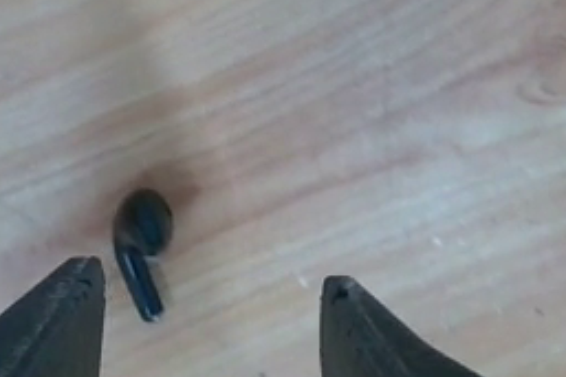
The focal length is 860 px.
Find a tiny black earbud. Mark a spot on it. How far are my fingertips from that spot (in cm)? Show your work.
Where the fingertips would meet: pixel (205, 287), depth ~ 14.9 cm
Tiny black earbud: pixel (144, 217), depth ~ 19.5 cm
Forward = object depth - fingertip depth = 19.5 - 14.9 = 4.6 cm
Right of the fingertips ~ -1.4 cm
Down from the fingertips ~ -1.0 cm
Total distance = sqrt(forward**2 + right**2 + down**2) = sqrt(4.6**2 + (-1.4)**2 + (-1.0)**2) = 4.9 cm
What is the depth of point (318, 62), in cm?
19.9
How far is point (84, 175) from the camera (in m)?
0.20
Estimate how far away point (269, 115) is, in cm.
20.0
